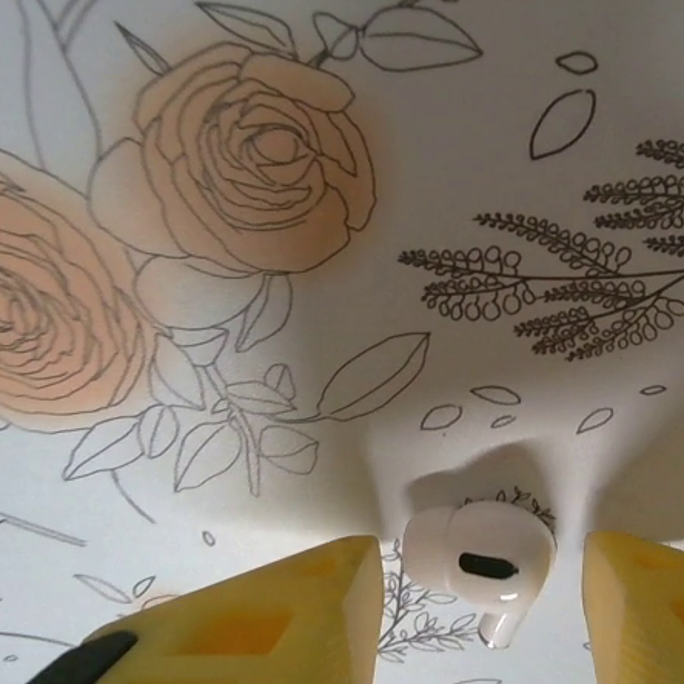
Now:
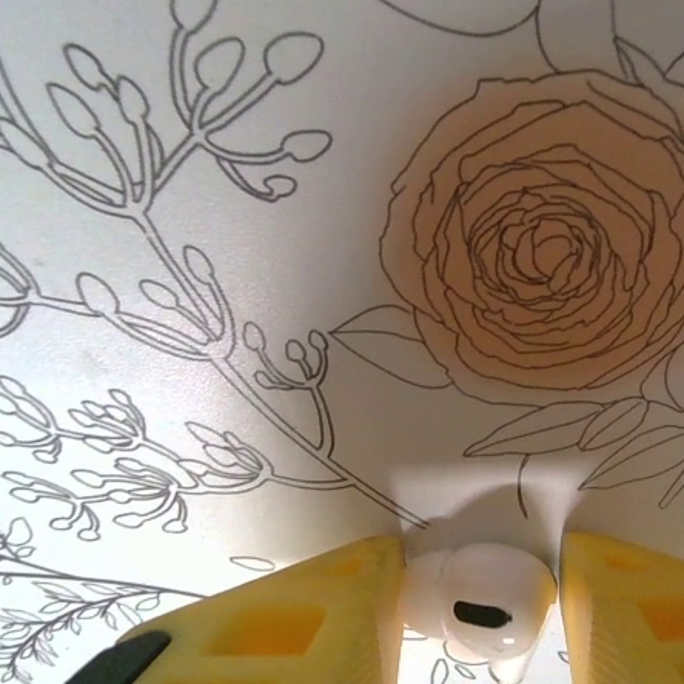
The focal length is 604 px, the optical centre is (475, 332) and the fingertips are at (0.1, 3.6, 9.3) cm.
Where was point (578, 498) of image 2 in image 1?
[181, 499]
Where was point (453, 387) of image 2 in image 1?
[13, 426]
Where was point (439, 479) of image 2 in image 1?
[63, 503]
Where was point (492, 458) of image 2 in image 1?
[88, 478]
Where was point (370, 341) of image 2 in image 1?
out of view
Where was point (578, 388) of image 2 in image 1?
[105, 407]
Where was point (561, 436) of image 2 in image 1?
[126, 449]
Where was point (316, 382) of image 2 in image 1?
out of view
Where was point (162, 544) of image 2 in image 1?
out of view
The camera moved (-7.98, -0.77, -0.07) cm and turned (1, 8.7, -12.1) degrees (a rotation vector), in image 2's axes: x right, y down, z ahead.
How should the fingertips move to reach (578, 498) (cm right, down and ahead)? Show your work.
Match in image 1: (181, 499)
Lens distortion: small
Corrected for the turn = (181, 499) rotated by (-1, -8.7, 12.1) degrees = (22, 445)
Parallax in x = 22 - 578 = -556 px
Pixels from centre = 22 - 475 = -453 px
Depth = (focal length * move right - pixels from centre * move ahead) / parallax = (604 * (-7.98) - (-453) * (-0.07)) / (-556) = (-4819.92 - 31.71) / (-556) = -4851.63 / (-556) = 8.7 cm
Right of the camera = (x - centre x) * depth / focal length = (578 - 475) * 8.7 / 604 = 1.5 cm
Down from the camera = (y - centre y) * depth / focal length = (498 - 332) * 8.7 / 604 = 2.4 cm
Offset = (right, down, depth) - fingertips = (1.5, 2.4, 8.7) - (0.1, 3.6, 9.3) = (1.4, -1.2, -0.6) cm
Between the fingers? maybe
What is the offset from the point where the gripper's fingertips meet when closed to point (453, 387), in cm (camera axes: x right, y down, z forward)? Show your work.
Match in image 1: (13, 426)
Lens distortion: small
Corrected for the turn = (13, 426) rotated by (-1, -8.7, 12.1) degrees = (-166, 327)
Parallax in x = -166 - 453 = -619 px
Pixels from centre = -166 - 475 = -641 px
Depth = (focal length * move right - pixels from centre * move ahead) / parallax = (604 * (-7.98) - (-641) * (-0.07)) / (-619) = (-4819.92 - 44.87) / (-619) = -4864.79 / (-619) = 7.9 cm
Right of the camera = (x - centre x) * depth / focal length = (453 - 475) * 7.9 / 604 = -0.3 cm
Down from the camera = (y - centre y) * depth / focal length = (387 - 332) * 7.9 / 604 = 0.7 cm
Offset = (right, down, depth) - fingertips = (-0.3, 0.7, 7.9) - (0.1, 3.6, 9.3) = (-0.4, -2.9, -1.4) cm
Between the fingers? no
